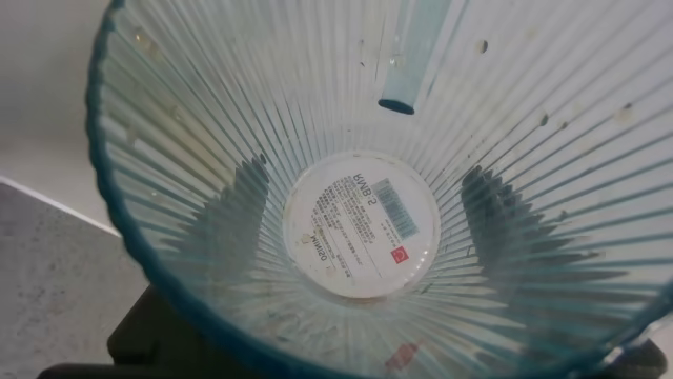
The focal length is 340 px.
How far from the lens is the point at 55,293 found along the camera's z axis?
286mm

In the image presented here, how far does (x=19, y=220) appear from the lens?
10.74 inches

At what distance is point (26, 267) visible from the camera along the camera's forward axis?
27.0 centimetres

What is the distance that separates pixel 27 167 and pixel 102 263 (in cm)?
11.2

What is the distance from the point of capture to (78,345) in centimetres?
29.6

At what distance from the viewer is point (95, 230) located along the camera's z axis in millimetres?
335

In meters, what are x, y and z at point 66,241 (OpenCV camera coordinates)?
(-0.242, 0.044, 0.305)

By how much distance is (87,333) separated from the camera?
0.307 meters

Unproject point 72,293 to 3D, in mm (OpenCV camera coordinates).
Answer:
(-233, 89, 300)

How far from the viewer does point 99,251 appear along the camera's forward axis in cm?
33.4

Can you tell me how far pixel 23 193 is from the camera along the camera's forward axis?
280mm

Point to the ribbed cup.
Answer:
(263,85)
